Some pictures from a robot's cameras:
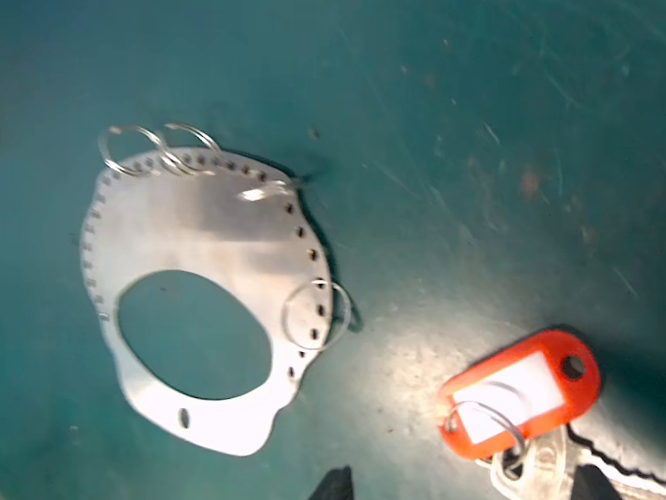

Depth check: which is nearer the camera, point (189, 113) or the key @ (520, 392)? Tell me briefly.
The key @ (520, 392) sits closer.
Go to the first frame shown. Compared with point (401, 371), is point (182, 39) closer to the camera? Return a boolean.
False
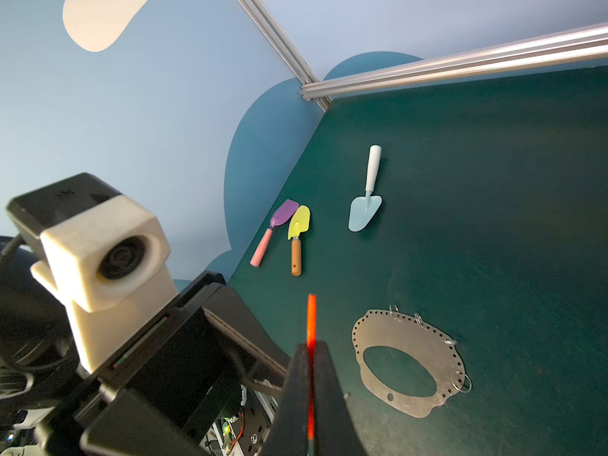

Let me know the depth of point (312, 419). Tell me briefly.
Roughly 7.5 cm from the viewpoint.
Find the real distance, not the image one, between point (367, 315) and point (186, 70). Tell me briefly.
Estimated: 66.7 cm.
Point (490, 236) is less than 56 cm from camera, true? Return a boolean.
True
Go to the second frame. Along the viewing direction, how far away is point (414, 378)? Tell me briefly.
Roughly 37.7 cm.
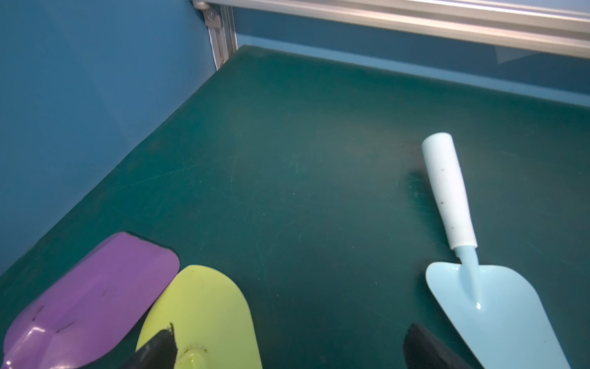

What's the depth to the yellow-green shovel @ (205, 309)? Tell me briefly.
Depth: 14.4 cm.
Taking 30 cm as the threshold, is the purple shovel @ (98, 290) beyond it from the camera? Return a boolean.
False
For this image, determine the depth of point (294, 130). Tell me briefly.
About 27.9 cm.
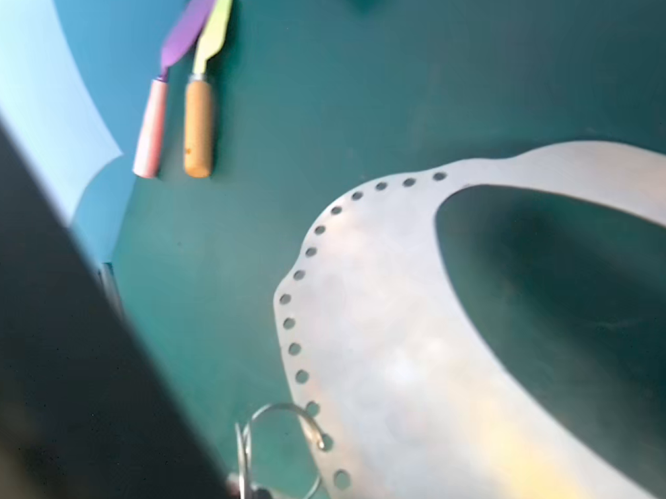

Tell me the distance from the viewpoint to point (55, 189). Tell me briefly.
56.7 cm.
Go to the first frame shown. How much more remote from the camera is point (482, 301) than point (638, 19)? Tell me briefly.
Approximately 3.6 cm.
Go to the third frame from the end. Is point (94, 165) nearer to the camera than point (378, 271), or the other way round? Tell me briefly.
The closer one is point (378, 271).
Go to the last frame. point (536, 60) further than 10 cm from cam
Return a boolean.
True
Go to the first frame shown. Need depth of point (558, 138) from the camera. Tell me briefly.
Close to 11.3 cm.
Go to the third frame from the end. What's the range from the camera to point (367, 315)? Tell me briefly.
I'd say 45.8 cm.
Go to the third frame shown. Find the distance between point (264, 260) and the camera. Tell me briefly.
Point (264, 260) sits about 17.4 cm away.
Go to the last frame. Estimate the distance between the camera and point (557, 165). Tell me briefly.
About 16.0 cm from the camera.
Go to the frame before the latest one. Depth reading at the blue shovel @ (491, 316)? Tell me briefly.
I'd estimate 14.9 cm.
